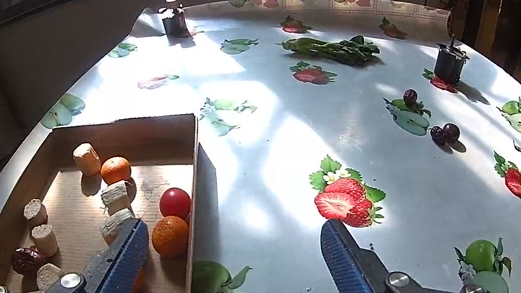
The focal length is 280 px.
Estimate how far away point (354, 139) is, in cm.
31.4
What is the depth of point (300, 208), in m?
0.249
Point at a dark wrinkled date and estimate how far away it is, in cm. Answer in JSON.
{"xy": [27, 261], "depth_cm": 18.3}
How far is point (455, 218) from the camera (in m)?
0.214
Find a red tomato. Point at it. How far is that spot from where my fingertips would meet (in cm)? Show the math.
Where the fingertips would meet: at (234, 220), depth: about 13.1 cm
Red tomato: at (173, 202), depth: about 23.2 cm
Forward = object depth - fingertip depth = 23.2 - 13.1 = 10.1 cm
Right of the fingertips: about -5.2 cm
Down from the fingertips: about 1.3 cm
Straight-line distance = sqrt(forward^2 + right^2 + down^2) = sqrt(10.1^2 + (-5.2)^2 + 1.3^2) = 11.4 cm
